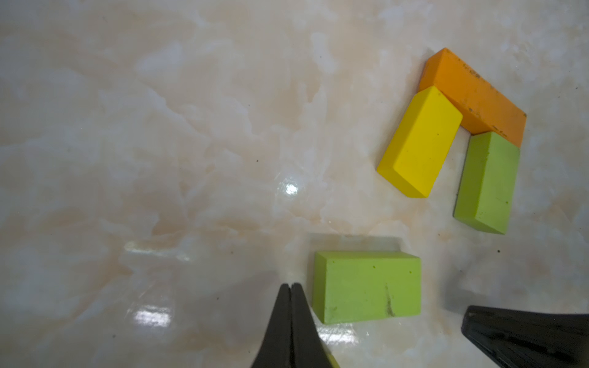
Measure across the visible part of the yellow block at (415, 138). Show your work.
Actual size ≈ 3.3 cm
Edge pixels: (397, 129), (446, 154)
Size in pixels = sqrt((446 - 397)^2 + (154 - 129)^2) = 55 px
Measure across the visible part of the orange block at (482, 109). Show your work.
Actual size ≈ 8.9 cm
Edge pixels: (426, 63), (521, 142)
Size in pixels = sqrt((521 - 426)^2 + (142 - 63)^2) = 124 px
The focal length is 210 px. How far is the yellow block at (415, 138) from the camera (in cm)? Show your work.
Depth = focal length * actual size / size in pixels = 210 * 3.3 / 55 = 12.6 cm
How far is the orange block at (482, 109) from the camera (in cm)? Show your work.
Depth = focal length * actual size / size in pixels = 210 * 8.9 / 124 = 15.1 cm
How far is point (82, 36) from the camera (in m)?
0.092
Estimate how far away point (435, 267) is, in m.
0.138
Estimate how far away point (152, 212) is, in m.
0.096
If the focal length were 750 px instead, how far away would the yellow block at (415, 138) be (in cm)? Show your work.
Depth = focal length * actual size / size in pixels = 750 * 3.3 / 55 = 45.0 cm
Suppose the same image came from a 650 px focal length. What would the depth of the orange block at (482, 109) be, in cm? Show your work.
Depth = focal length * actual size / size in pixels = 650 * 8.9 / 124 = 46.7 cm
